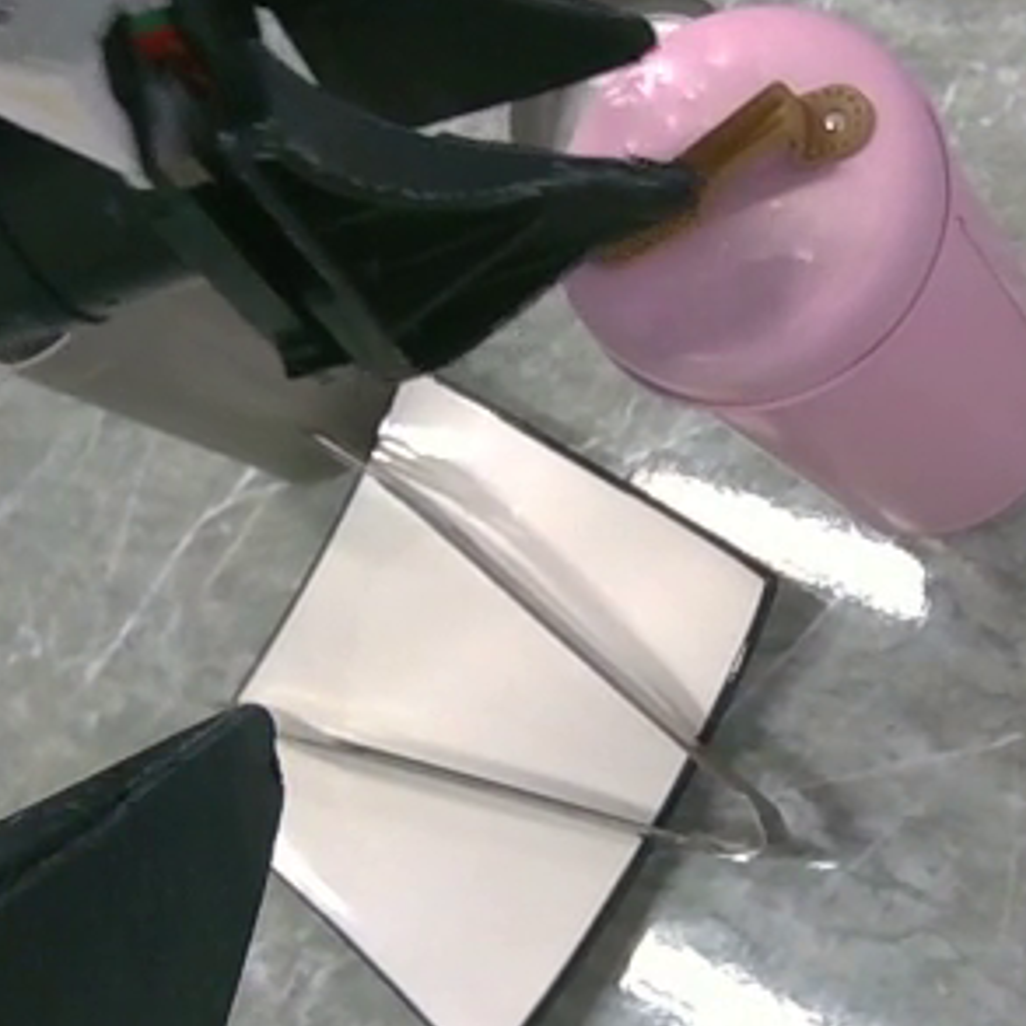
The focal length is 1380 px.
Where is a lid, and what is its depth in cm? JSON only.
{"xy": [800, 264], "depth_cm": 35.0}
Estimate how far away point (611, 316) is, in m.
0.378
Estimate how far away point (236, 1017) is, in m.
0.594
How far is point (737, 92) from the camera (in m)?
0.370
